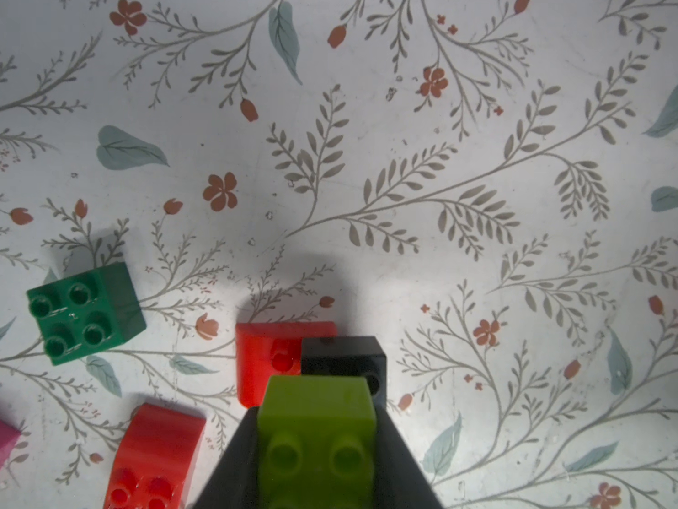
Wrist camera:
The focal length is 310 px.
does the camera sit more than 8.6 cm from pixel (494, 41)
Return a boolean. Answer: True
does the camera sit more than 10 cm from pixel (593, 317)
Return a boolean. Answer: True
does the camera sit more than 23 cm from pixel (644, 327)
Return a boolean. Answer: False
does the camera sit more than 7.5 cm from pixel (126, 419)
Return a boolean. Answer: True
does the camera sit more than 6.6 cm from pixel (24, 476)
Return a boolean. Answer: True
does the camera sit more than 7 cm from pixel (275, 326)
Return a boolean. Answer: True
